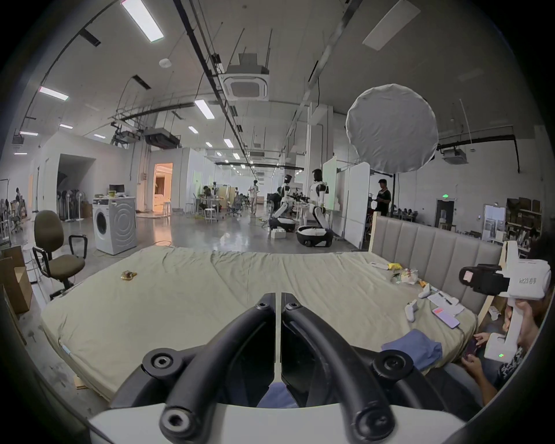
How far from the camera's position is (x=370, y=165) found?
1.20 meters

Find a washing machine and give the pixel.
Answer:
[114,225]

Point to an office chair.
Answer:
(65, 266)

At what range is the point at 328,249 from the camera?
350.9 centimetres

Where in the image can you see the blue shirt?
(414, 347)
